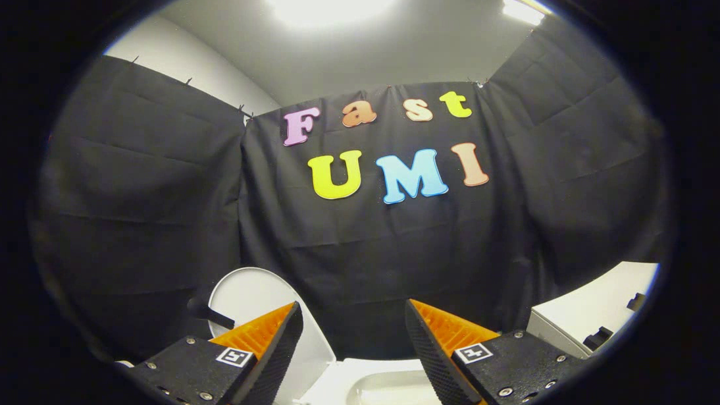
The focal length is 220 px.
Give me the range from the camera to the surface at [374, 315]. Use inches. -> I'd say 38.9 inches.
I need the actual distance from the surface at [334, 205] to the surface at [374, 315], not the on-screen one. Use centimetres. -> Just about 71.1 centimetres.
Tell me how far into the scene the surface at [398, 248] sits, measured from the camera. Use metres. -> 1.042 metres.
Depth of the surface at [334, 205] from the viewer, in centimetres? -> It's 112.5 centimetres away.
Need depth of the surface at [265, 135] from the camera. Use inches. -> 49.7 inches.
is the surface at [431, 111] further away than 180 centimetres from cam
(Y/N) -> N
